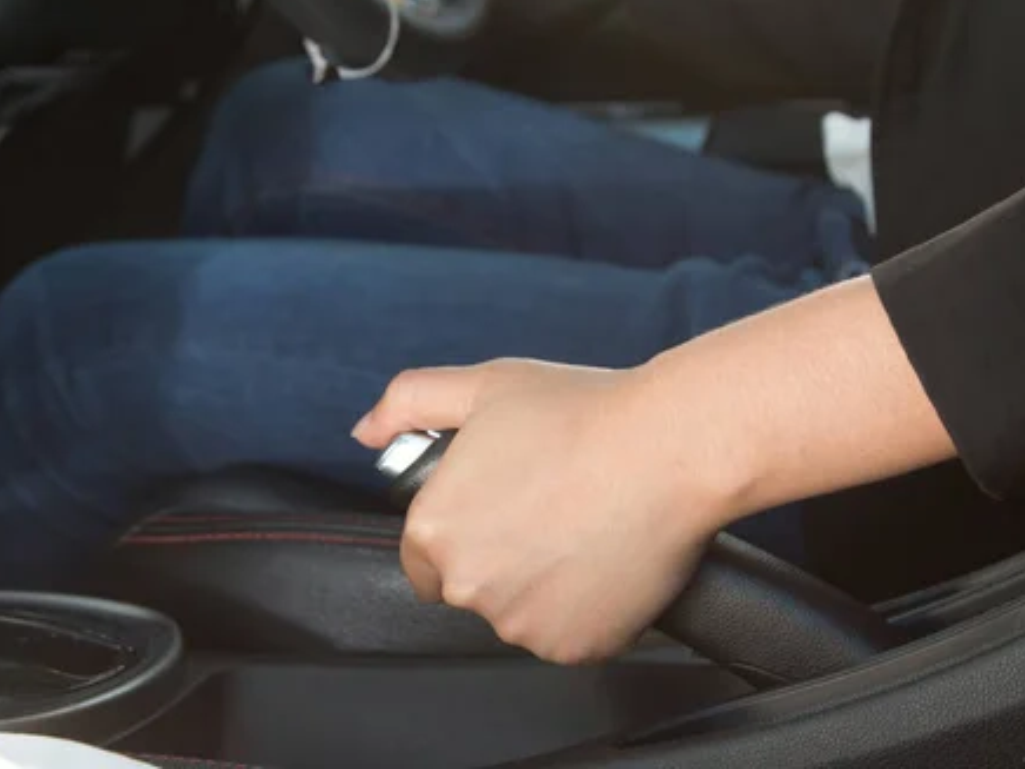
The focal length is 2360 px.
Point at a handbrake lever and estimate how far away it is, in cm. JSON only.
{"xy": [722, 596], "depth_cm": 79.6}
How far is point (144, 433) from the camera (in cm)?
95.7
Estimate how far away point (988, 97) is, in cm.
95.4
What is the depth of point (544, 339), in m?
0.982
